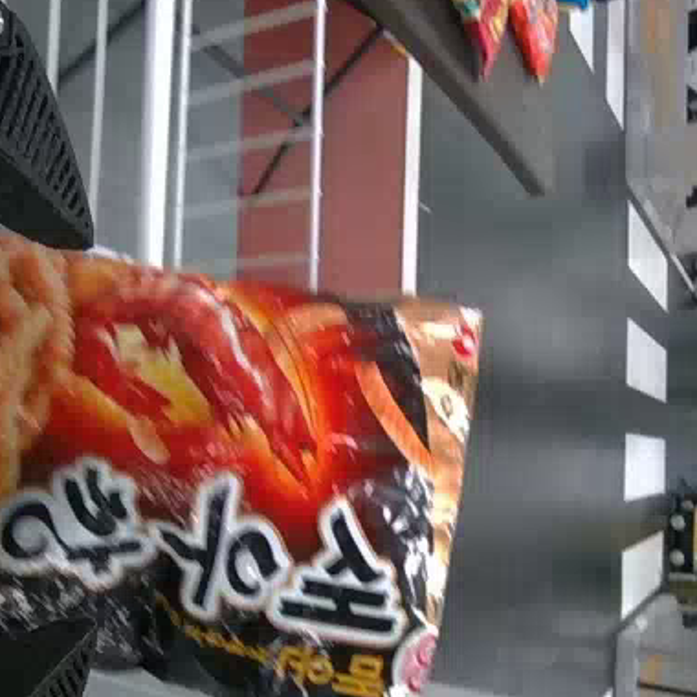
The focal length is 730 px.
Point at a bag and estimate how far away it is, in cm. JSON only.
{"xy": [213, 472], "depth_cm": 23.6}
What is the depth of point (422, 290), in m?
2.65
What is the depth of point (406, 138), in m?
2.53
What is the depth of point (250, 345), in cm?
24.5
